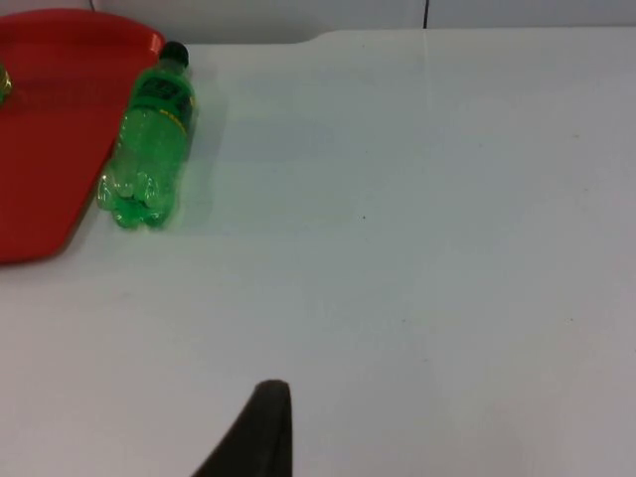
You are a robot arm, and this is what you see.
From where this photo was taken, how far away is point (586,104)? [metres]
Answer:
0.629 m
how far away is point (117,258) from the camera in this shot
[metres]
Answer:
0.515 m
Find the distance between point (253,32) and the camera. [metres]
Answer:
0.746 m
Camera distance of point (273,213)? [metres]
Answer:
0.544 m
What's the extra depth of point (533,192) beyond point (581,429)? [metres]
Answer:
0.147 m
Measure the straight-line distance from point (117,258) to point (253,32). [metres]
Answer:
0.372 m
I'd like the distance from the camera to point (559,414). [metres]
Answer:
0.410 m
